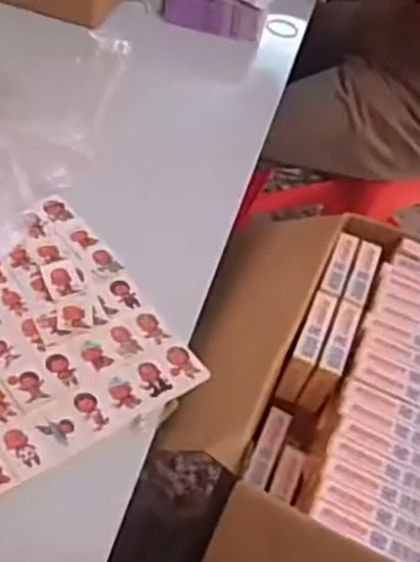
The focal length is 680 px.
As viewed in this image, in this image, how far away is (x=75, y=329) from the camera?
556 mm

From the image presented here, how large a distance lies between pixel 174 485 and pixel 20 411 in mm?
742

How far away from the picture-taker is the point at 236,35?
93.0 centimetres

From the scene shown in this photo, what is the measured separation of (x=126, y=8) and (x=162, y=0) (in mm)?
50

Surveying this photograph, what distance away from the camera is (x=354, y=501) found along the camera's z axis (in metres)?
0.554

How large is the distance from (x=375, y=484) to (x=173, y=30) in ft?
2.117

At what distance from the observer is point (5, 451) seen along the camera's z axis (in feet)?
1.561

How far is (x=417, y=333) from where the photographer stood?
0.681 meters

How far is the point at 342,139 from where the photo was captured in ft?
3.476

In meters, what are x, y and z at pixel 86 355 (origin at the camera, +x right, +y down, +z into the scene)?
(-0.101, 0.060, 0.543)

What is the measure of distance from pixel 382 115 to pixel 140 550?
80.2 cm

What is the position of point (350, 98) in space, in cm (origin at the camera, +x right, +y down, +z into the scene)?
(20.2, -27.3, 107.8)

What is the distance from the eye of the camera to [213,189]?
1036 millimetres

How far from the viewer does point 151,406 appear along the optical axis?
530 mm

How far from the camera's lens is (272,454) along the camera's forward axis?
0.640 m

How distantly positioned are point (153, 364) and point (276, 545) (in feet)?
0.534

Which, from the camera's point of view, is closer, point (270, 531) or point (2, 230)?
point (270, 531)

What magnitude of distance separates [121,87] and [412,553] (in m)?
0.702

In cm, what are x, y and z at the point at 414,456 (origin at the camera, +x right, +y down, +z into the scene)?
(16.1, 14.3, 59.0)
